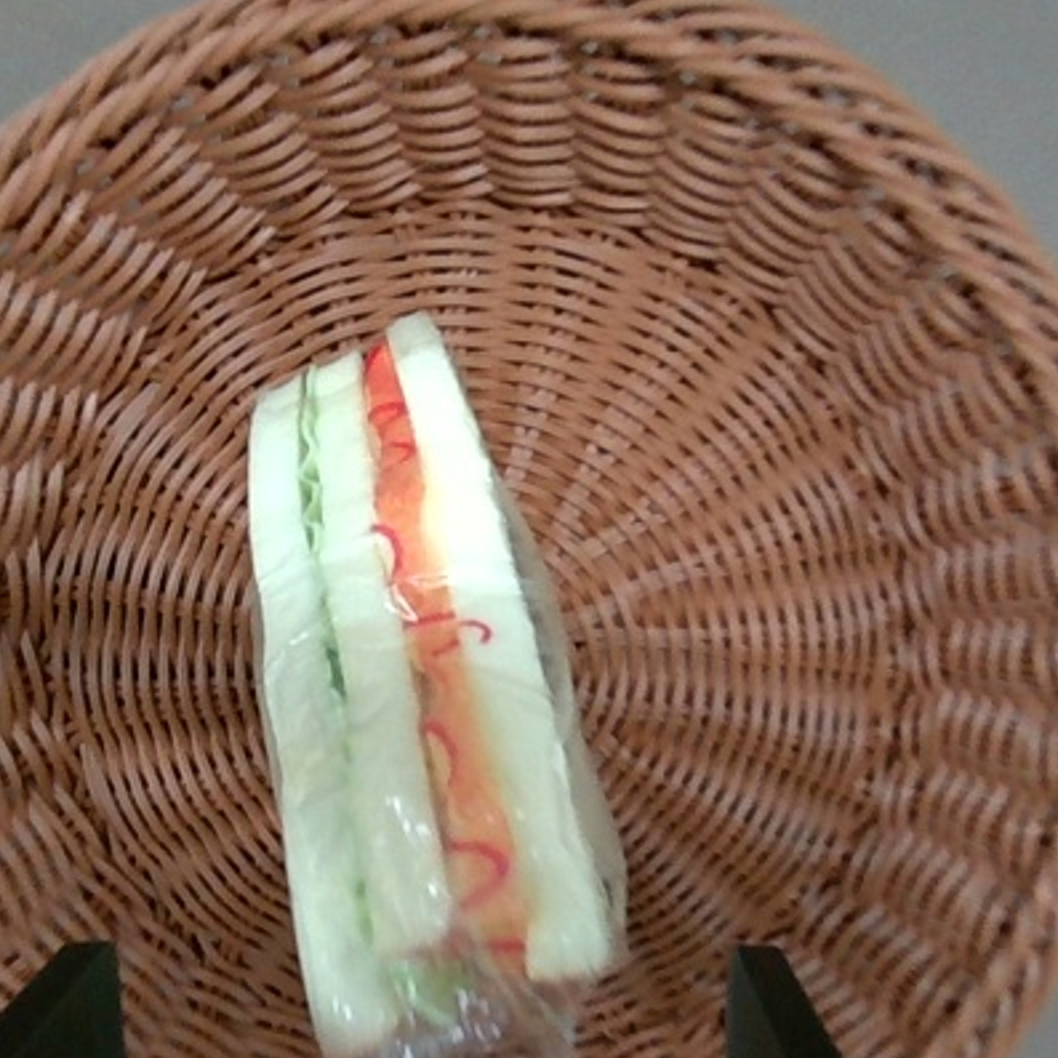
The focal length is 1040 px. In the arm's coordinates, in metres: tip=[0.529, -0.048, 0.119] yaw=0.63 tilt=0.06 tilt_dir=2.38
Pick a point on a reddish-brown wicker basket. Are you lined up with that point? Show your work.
Reddish-brown wicker basket: at (902, 513)
Where the gripper would land: (431, 962)
Gap right in the image ≈ 0.108 m
Gap up in the image ≈ 0.070 m
Image right, in the arm's axes = (cos(yaw), sin(yaw)) = (cos(0.63), sin(0.63)) = (0.808, 0.589)
Image up, in the arm's axes = (-sin(yaw), cos(yaw)) = (-0.589, 0.808)
Move = gap right × image right + gap up × image up = 0.108 × (0.808, 0.589) + 0.070 × (-0.589, 0.808) = (0.046, 0.120) m
Goal = tip + move = (0.529, -0.048) + (0.046, 0.120) = (0.575, 0.072) m
Distance to move = √(0.046² + 0.120²) = 0.129 m
Lined up (within 0.02 m)? 0.129 ≥ 0.02, so no
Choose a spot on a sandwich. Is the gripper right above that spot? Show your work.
Sandwich: at (419, 712)
Where the gripper would land: (431, 962)
Gap right in the image ≈ -0.002 m
Gap up in the image ≈ 0.038 m
Image right, in the arm's axes = (cos(yaw), sin(yaw)) = (cos(0.63), sin(0.63)) = (0.808, 0.589)
Image up, in the arm's axes = (-sin(yaw), cos(yaw)) = (-0.589, 0.808)
Move = gap right × image right + gap up × image up = -0.002 × (0.808, 0.589) + 0.038 × (-0.589, 0.808) = (-0.024, 0.030) m
Goal = tip + move = (0.529, -0.048) + (-0.024, 0.030) = (0.505, -0.018) m
Distance to move = √((-0.024)² + 0.030²) = 0.038 m
Lined up (within 0.02 m)? 0.038 ≥ 0.02, so no
